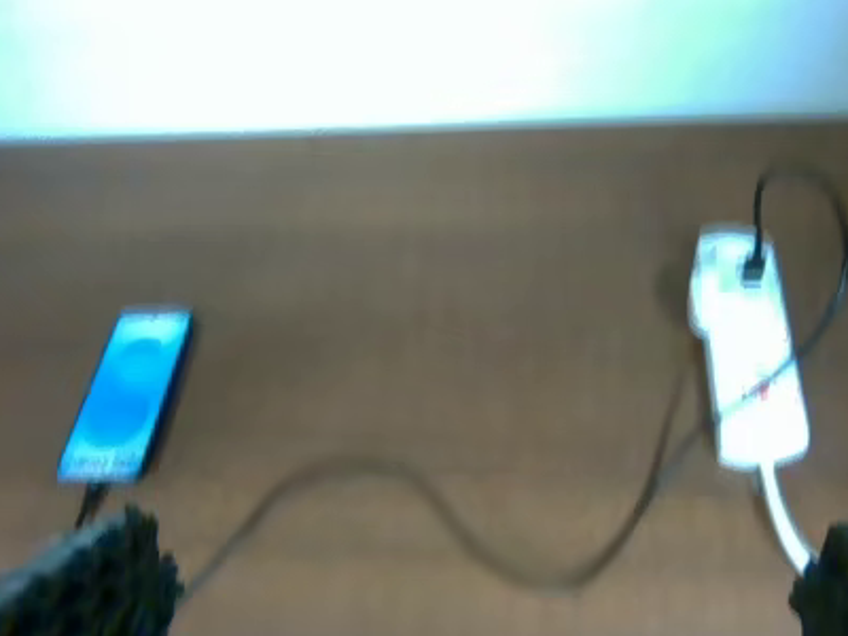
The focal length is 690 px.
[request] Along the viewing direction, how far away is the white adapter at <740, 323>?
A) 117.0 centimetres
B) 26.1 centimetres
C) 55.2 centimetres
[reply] C)
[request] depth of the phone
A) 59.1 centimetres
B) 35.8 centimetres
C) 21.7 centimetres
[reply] A)
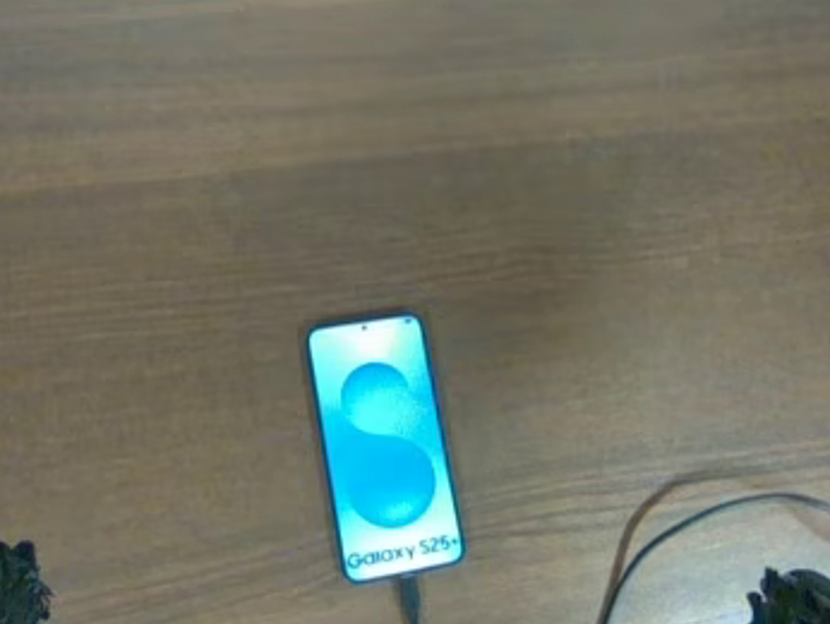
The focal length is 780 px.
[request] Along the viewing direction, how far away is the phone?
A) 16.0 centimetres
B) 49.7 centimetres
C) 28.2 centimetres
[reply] B)
